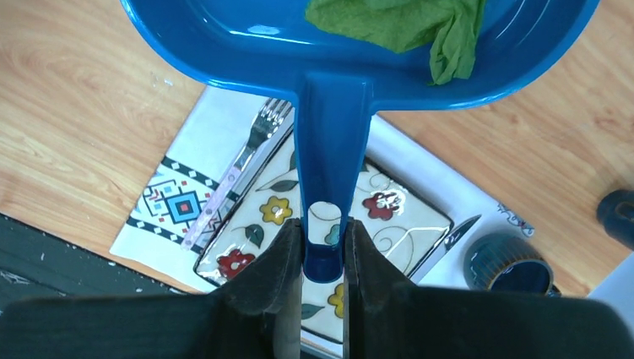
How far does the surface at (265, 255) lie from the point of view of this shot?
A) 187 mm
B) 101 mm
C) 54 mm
B)
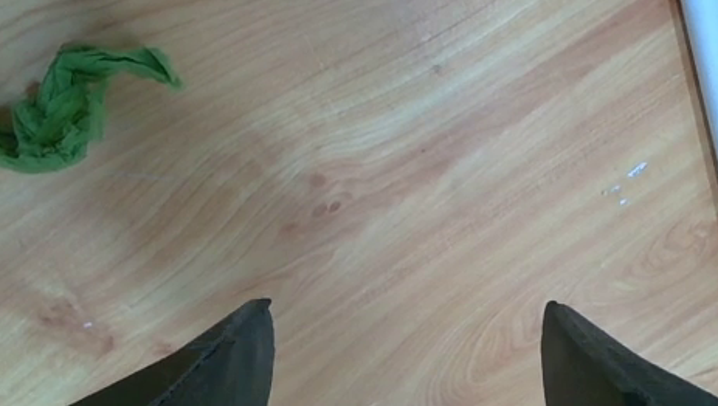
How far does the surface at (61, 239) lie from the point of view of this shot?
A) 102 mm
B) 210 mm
B)
